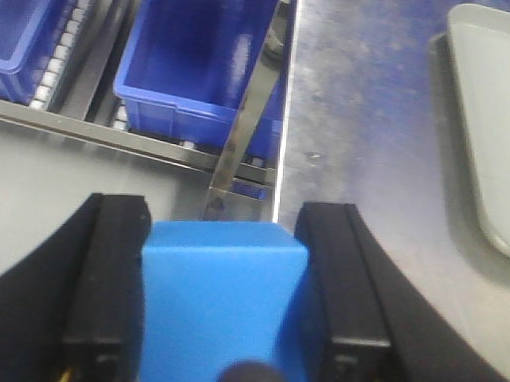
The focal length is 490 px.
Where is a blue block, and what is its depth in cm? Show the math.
Position in the image: (222, 309)
Endpoints: (222, 369), (225, 222)
Apparent size = sqrt((225 - 222)**2 + (369 - 222)**2) = 147 px
Physical size ~ 3.0 cm
Depth = focal length * physical size / apparent size = 490 * 3.0 / 147 = 10.0 cm
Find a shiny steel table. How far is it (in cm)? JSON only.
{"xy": [371, 110], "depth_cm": 36.7}
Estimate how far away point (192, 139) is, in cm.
94.4
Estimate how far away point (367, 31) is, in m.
0.41
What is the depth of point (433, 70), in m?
0.40
